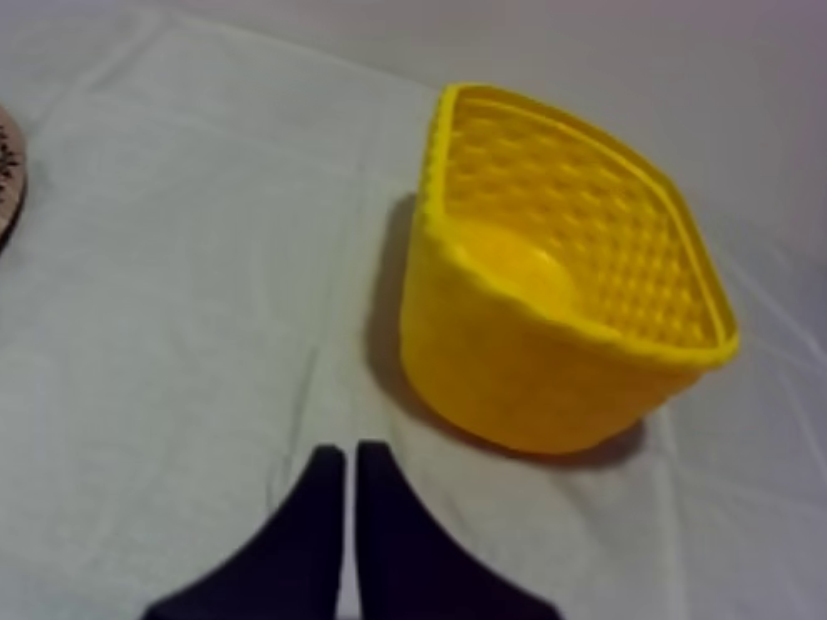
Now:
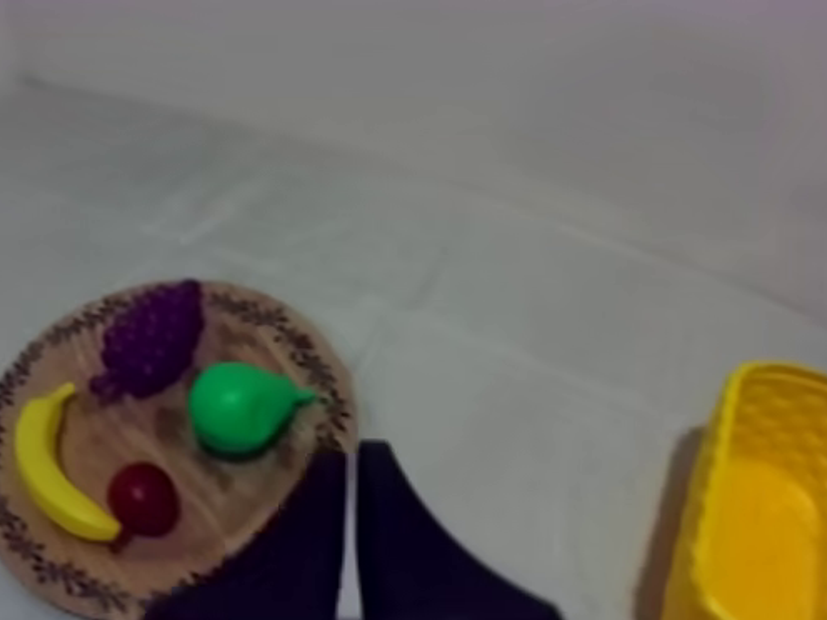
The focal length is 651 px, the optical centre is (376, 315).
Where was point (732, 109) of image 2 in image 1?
out of view
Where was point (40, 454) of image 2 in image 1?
out of view
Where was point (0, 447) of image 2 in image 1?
out of view
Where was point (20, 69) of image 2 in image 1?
out of view
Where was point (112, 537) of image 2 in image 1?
out of view
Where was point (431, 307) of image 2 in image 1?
[118, 88]
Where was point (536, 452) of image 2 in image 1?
[228, 203]
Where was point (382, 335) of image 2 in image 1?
[63, 110]
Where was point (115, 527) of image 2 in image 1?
out of view
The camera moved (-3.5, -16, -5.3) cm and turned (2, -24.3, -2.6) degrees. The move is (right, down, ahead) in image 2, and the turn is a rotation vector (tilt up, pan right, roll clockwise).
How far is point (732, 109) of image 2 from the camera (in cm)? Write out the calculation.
Same point in image 1: out of view, so can't triangulate
Depth ≈ 50.4 cm
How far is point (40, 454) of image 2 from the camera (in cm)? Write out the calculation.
Same point in image 1: out of view, so can't triangulate
Depth ≈ 42.4 cm
